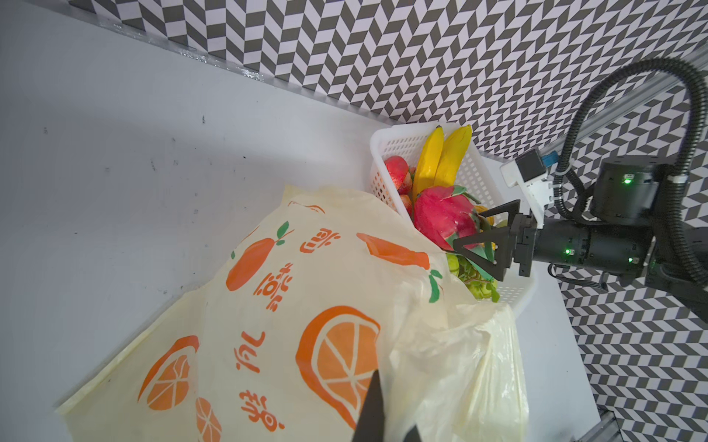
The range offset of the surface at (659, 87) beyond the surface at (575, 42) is 11.0 centimeters.
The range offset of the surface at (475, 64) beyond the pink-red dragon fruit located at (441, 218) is 11.6 centimeters.
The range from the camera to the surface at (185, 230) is 31.3 centimeters.
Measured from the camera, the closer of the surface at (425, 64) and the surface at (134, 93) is the surface at (134, 93).
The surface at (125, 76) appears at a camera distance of 33.4 centimeters.
